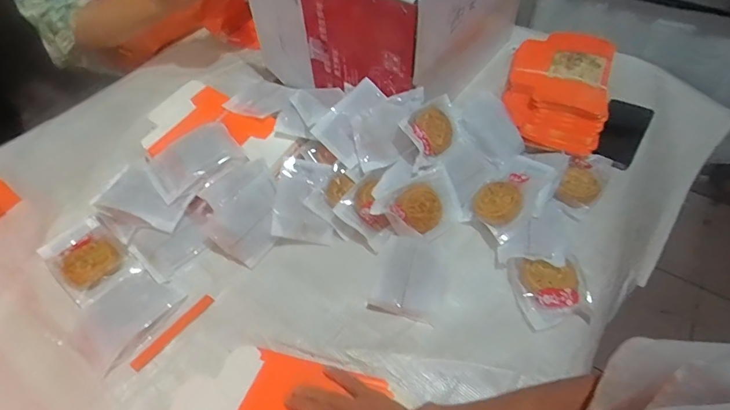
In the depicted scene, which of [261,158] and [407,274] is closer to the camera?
[407,274]

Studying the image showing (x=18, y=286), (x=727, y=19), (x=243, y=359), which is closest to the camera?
(x=243, y=359)

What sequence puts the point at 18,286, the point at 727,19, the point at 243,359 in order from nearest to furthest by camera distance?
the point at 243,359 < the point at 18,286 < the point at 727,19

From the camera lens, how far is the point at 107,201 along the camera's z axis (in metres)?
0.645

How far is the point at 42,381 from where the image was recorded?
52.8 cm

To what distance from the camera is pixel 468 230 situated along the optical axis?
26.13 inches

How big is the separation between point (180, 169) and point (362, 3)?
14.04 inches

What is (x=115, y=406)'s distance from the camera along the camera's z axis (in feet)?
1.677

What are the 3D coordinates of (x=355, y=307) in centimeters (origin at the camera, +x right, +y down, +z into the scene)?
(-1.3, 13.7, 59.3)

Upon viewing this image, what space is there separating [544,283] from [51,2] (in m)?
0.965

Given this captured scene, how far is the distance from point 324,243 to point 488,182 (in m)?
0.267

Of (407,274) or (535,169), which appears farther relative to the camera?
(535,169)

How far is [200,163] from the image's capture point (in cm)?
66.3

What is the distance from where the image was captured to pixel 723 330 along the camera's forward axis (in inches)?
50.02

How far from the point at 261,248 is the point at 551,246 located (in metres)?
0.407

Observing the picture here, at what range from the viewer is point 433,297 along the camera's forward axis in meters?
0.589

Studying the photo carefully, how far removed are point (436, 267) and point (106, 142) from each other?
603 millimetres

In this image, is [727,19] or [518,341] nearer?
[518,341]

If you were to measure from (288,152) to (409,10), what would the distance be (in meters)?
0.282

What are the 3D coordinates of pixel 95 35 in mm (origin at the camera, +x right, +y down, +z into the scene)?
(-503, -317, 831)

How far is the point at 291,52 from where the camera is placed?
79.0 cm

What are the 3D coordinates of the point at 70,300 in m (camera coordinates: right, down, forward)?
(-0.392, 0.128, 0.591)

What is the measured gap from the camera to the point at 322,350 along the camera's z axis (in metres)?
0.551
